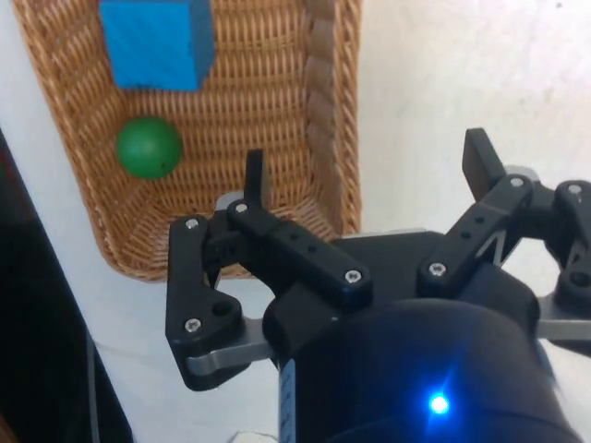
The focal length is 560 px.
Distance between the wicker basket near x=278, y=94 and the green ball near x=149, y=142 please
About 3.7 in.
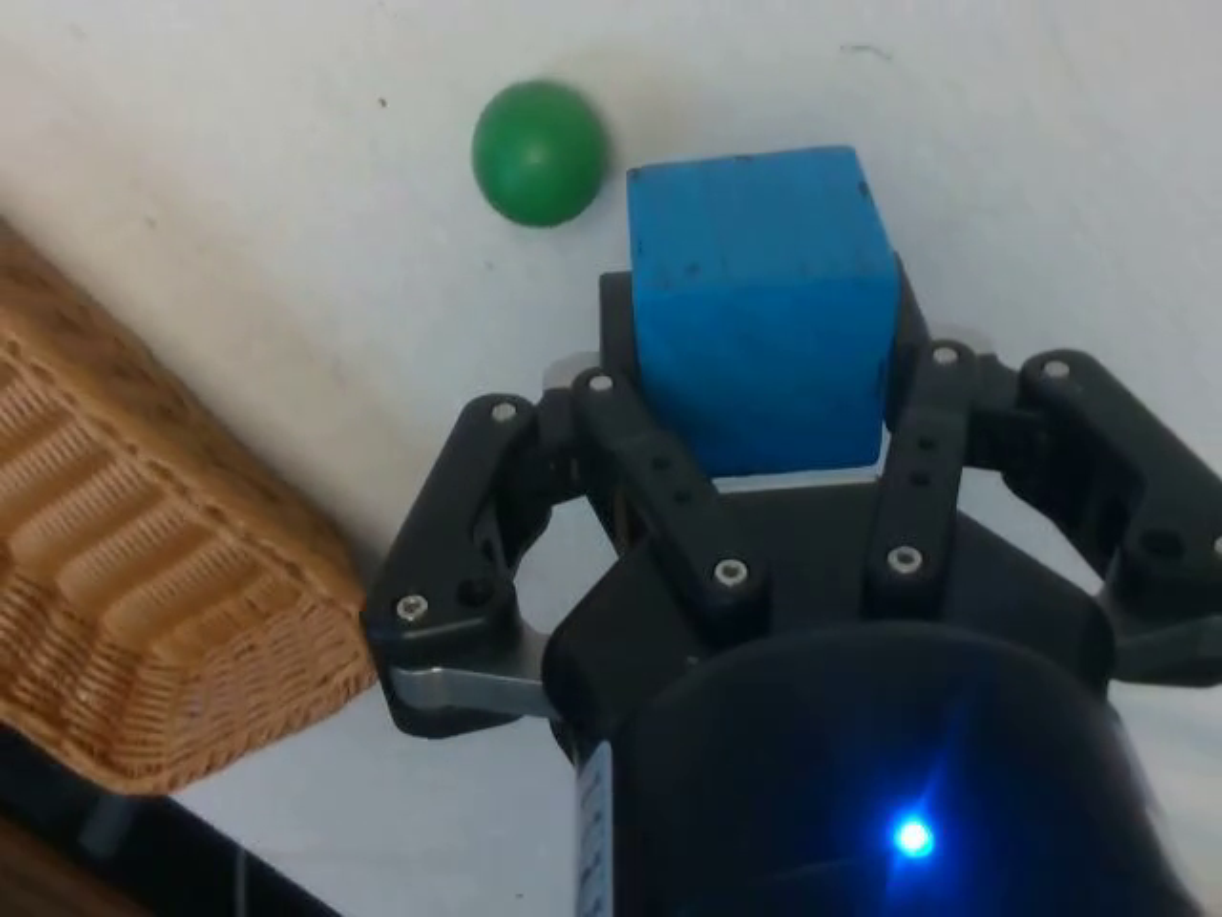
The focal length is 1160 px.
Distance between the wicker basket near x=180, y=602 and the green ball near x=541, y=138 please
About 11.9 in.
